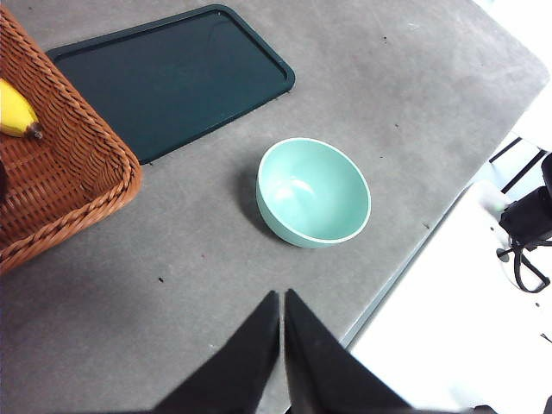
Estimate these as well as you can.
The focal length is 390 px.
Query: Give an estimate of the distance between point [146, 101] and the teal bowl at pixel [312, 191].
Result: 20.8 centimeters
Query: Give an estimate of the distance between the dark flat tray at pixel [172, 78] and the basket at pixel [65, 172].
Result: 17.2 centimeters
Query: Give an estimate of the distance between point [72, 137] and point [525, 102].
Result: 75.3 centimeters
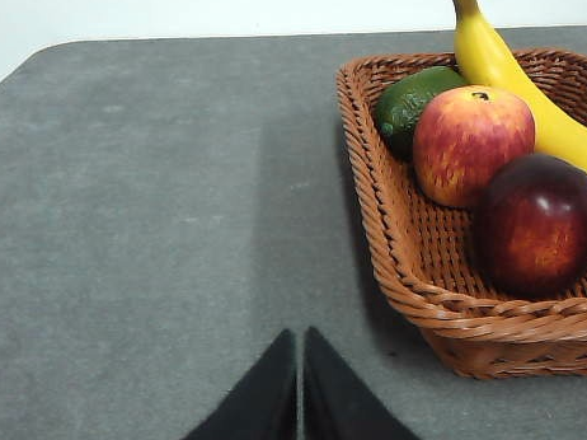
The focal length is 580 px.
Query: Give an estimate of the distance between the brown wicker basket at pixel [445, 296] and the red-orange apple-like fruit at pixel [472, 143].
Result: 13.2 centimeters
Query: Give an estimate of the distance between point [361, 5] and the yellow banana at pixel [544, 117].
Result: 39.1 centimeters
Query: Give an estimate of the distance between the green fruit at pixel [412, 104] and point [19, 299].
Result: 26.5 centimeters
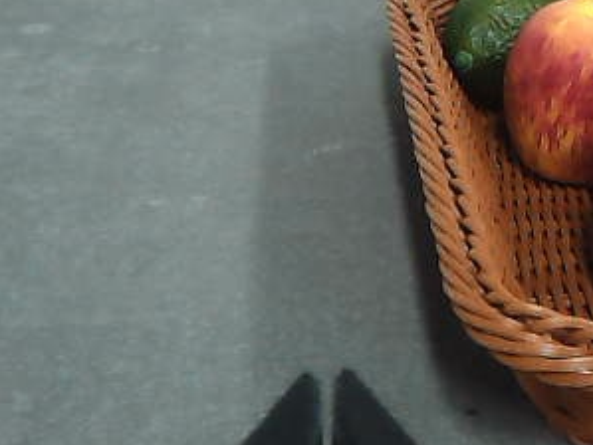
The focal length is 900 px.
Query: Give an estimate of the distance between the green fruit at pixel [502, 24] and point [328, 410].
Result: 22.9 centimeters
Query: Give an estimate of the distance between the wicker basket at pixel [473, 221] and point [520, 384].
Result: 5.1 centimeters
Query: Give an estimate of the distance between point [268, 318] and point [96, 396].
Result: 6.3 centimeters
